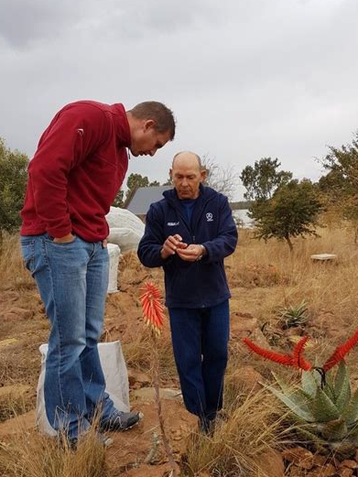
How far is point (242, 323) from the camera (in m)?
5.40
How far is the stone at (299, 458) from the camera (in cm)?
257.6
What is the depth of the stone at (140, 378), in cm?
381.4
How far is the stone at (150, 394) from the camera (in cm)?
346.5
